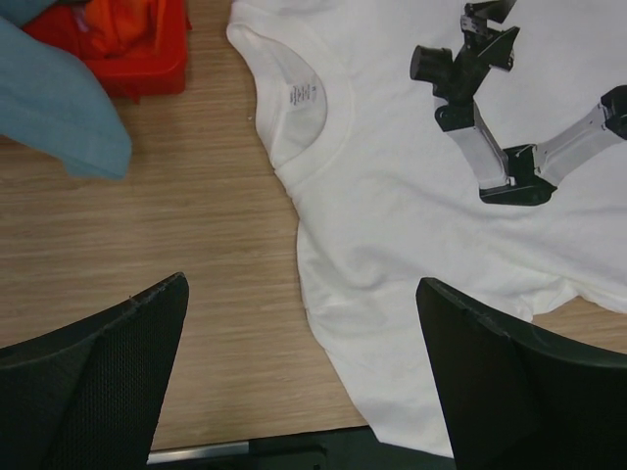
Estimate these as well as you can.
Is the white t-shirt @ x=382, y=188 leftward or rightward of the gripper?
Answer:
Right
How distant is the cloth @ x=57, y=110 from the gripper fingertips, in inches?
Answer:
9 inches
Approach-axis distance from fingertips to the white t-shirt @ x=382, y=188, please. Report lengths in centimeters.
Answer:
19 centimeters
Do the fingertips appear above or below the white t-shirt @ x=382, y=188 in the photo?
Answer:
Below
